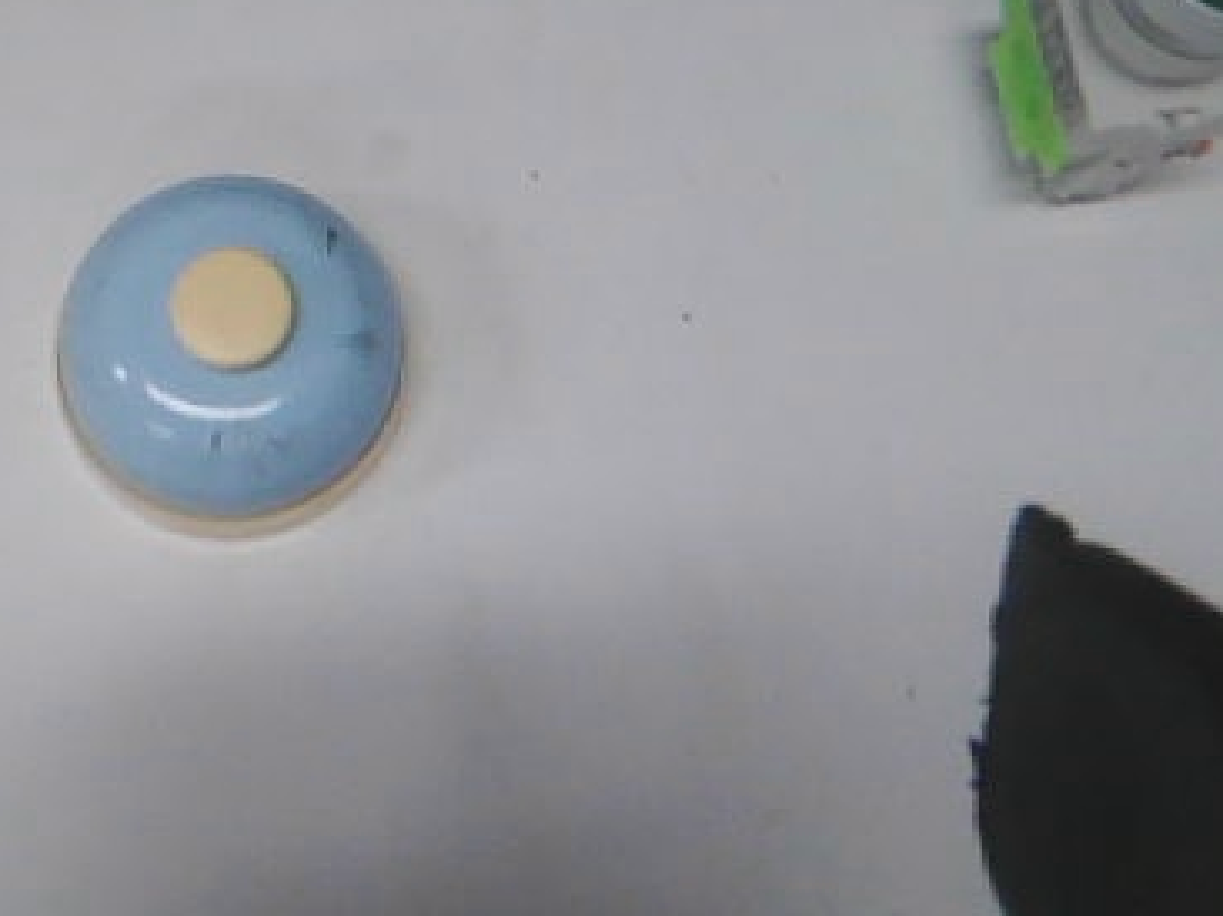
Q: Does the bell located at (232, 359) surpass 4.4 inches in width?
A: no
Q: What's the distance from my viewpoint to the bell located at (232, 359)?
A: That's 27 centimeters.
